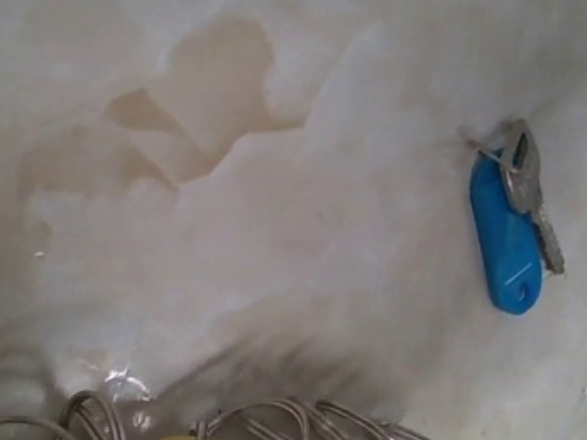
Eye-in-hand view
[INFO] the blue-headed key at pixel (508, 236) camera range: 19 cm.
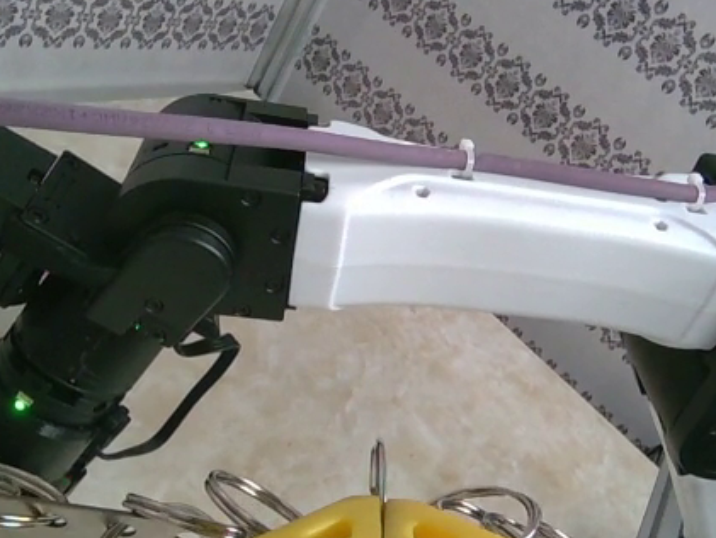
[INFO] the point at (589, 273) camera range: 26 cm.
